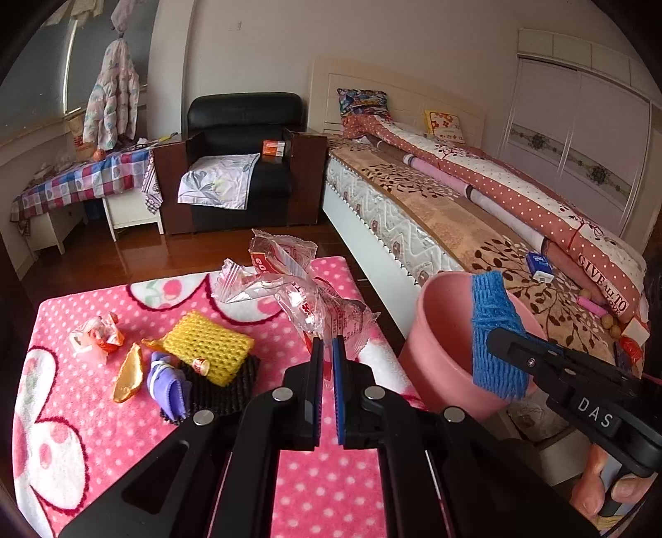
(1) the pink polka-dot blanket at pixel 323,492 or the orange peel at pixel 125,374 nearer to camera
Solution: pink polka-dot blanket
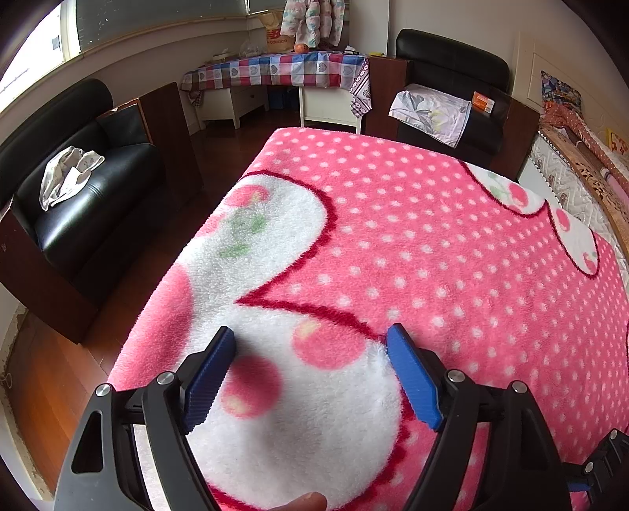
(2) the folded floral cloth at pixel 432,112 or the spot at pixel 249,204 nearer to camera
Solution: spot at pixel 249,204
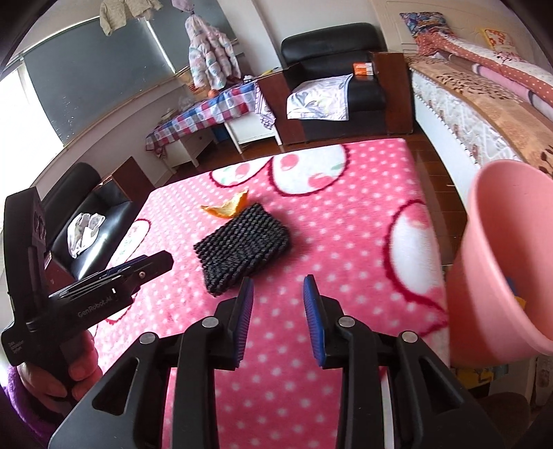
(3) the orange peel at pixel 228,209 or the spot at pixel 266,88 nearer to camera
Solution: orange peel at pixel 228,209
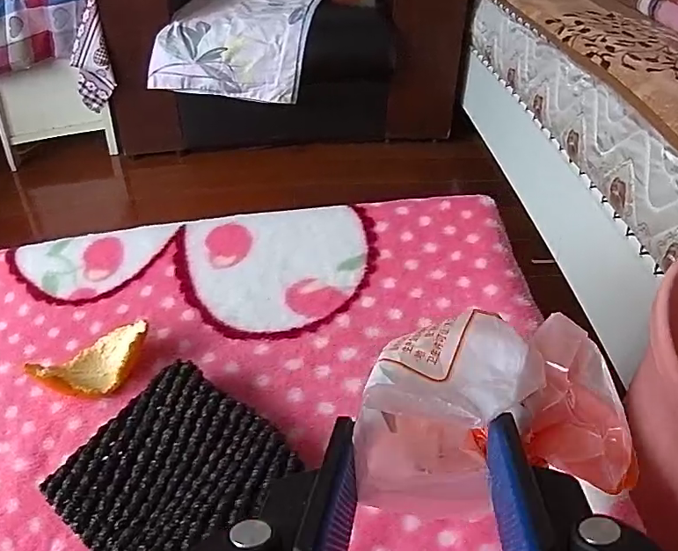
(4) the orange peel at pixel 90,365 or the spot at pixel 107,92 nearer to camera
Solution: orange peel at pixel 90,365
